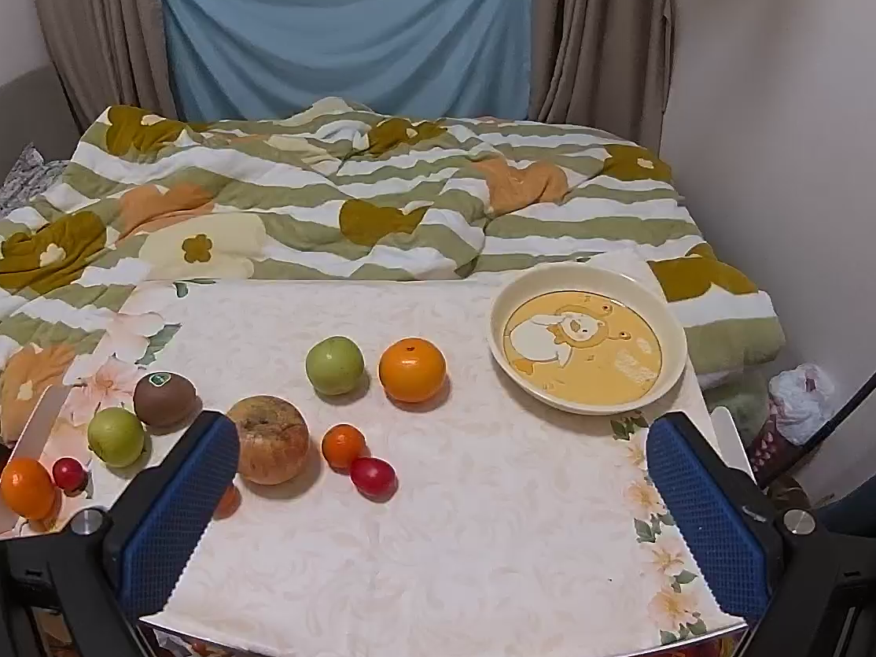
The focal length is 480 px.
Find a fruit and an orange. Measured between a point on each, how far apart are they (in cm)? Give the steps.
Fruit: at (336, 367), depth ≈ 40.4 cm
Orange: at (410, 367), depth ≈ 40.0 cm
Difference across the image ≈ 6.4 cm
Depth difference = 40.4 - 40.0 = 0.4 cm
Total distance = √(difference across the image² + depth difference²) = √(6.4² + 0.4²) = 6.4 cm
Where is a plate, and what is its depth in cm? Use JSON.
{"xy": [586, 338], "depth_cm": 47.2}
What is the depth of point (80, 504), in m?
0.310
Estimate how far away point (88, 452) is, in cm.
35.5
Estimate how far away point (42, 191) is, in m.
1.008
